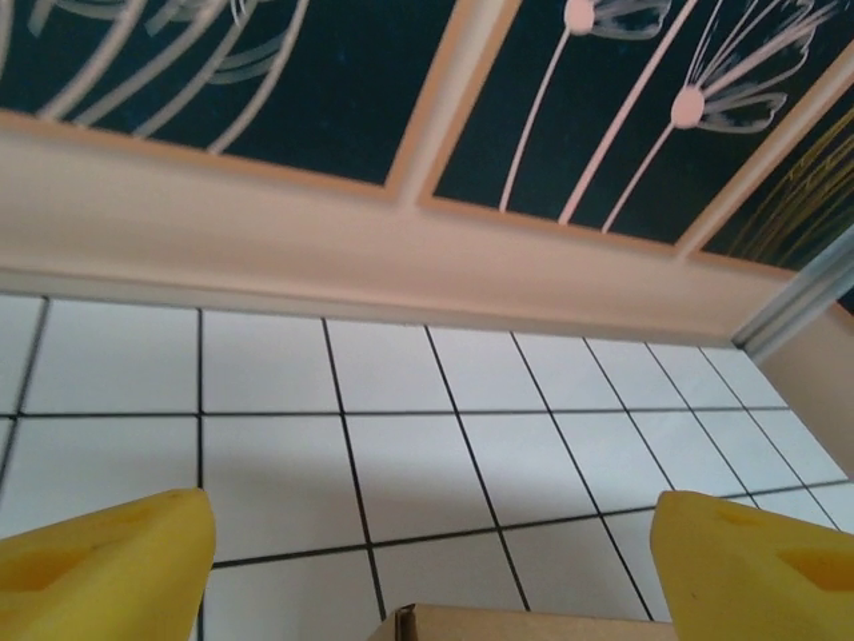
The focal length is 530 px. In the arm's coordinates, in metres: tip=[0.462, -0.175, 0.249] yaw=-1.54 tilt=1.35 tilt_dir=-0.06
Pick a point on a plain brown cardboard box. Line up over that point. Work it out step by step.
Plain brown cardboard box: pixel (416, 621)
Spot straight below the gripper: below the image
Gap right in the image ≈ 0.029 m
Gap up in the image ≈ 0.014 m
Image right, in the arm's axes = (cos(yaw), sin(yaw)) = (cos(-1.54), sin(-1.54)) = (0.031, -1.000)
Image up, in the arm's axes = (-sin(yaw), cos(yaw)) = (1.000, 0.031)
Move = gap right · image right + gap up · image up = 0.029 · (0.031, -1.000) + 0.014 · (1.000, 0.031) = (0.015, -0.029) m
Target = tip + move = (0.462, -0.175) + (0.015, -0.029) = (0.477, -0.204) m
Length of the move = √(0.015² + (-0.029)²) = 0.033 m
Already lined up (within 0.02 m)? 0.033 ≥ 0.02, so no
